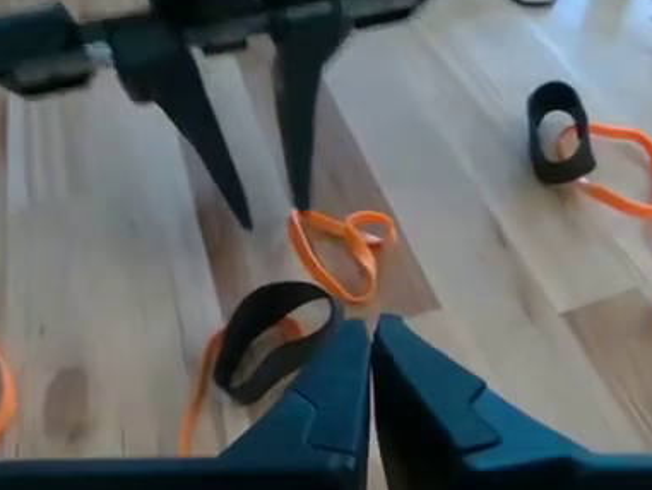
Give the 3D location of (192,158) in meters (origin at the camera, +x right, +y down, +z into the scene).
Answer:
(-0.068, -0.044, 0.284)

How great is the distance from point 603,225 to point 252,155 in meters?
0.17

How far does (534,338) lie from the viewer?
22.1 centimetres

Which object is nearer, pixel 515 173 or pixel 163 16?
pixel 163 16

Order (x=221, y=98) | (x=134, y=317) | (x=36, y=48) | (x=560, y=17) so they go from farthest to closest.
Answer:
(x=560, y=17), (x=221, y=98), (x=134, y=317), (x=36, y=48)

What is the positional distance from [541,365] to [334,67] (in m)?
0.20

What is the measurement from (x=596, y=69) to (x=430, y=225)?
0.15m

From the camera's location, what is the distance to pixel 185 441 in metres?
0.20

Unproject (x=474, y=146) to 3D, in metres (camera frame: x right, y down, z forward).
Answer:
(0.076, -0.050, 0.283)

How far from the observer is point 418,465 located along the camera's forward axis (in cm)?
7.1

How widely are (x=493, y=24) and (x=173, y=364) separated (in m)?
0.28

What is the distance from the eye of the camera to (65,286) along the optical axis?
24.1 centimetres

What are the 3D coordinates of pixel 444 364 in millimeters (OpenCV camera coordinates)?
(17, 17, 81)

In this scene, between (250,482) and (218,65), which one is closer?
(250,482)

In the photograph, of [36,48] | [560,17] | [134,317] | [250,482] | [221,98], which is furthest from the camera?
[560,17]

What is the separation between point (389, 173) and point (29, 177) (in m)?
0.18

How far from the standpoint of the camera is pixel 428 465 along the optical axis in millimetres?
67

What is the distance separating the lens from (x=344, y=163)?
0.915ft

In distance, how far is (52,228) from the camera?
0.853 feet

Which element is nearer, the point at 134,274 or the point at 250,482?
the point at 250,482

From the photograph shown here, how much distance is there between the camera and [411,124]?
0.29m

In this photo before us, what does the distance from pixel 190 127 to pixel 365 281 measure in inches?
3.76

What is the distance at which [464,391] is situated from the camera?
0.237 feet
